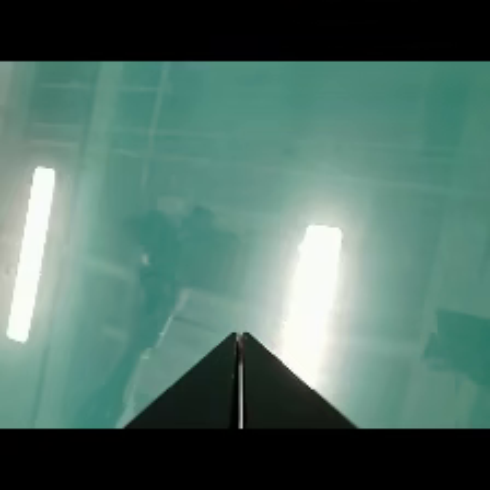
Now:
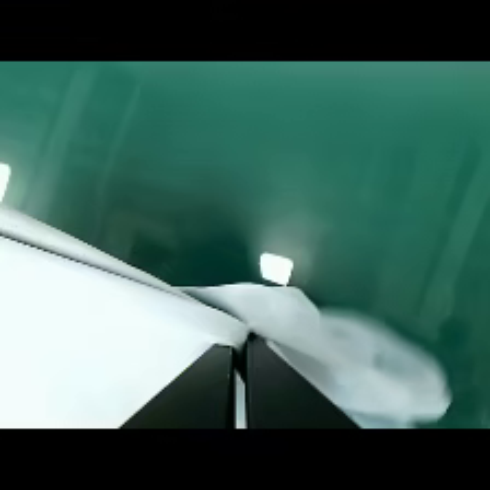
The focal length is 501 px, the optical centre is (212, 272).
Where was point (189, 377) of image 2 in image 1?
on the gripper
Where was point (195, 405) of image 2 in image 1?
on the gripper
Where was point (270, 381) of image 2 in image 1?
on the gripper
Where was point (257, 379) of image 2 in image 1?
on the gripper
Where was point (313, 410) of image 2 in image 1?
on the gripper
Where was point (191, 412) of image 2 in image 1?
on the gripper
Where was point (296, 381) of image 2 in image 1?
on the gripper
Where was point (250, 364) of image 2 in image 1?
on the gripper
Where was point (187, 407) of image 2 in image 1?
on the gripper
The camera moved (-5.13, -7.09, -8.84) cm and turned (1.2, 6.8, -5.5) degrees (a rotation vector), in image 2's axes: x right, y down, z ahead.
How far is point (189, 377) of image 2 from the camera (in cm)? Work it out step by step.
Same point in image 1: it moves with the camera, so can't triangulate
Depth ≈ 13.0 cm
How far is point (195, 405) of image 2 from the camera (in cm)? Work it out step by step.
Same point in image 1: it moves with the camera, so can't triangulate
Depth ≈ 11.3 cm
